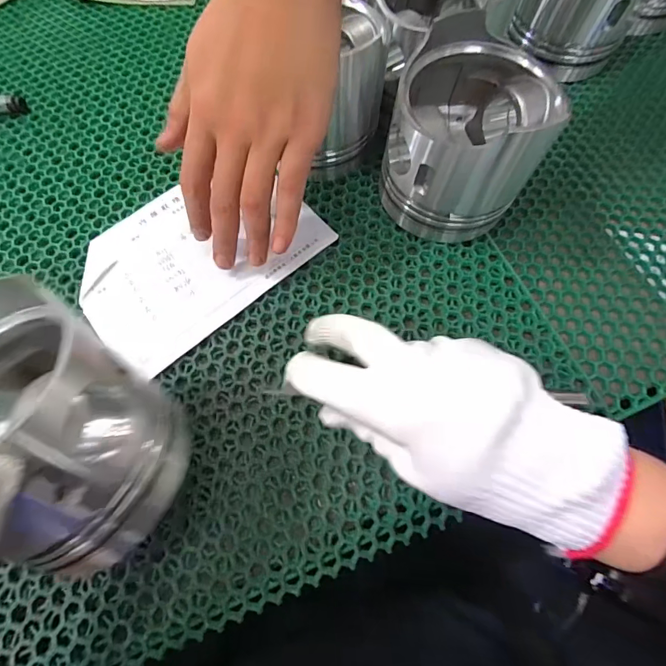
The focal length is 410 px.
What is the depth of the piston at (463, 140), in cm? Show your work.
Edge pixels: (520, 49), (397, 225)
Physical span ~ 15.5 cm
Apparent span = sqrt((520 - 397)**2 + (225 - 49)**2) = 215 px
Distance from the camera = focal length * physical span / apparent span = 410 * 15.5 / 215 = 29.6 cm
